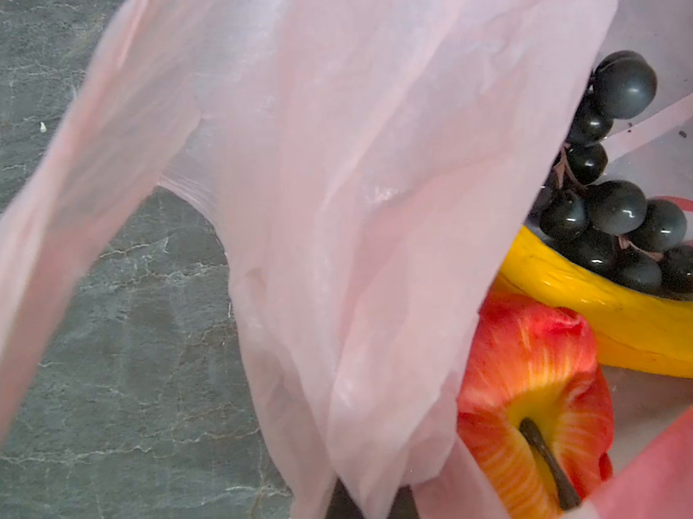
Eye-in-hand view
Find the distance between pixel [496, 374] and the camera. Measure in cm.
11.8 cm
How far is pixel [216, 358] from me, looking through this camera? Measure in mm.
165 mm
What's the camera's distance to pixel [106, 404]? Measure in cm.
16.3 cm
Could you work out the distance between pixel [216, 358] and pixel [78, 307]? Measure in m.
0.059 m
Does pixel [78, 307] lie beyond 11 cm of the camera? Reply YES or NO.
YES
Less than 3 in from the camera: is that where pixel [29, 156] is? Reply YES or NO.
NO
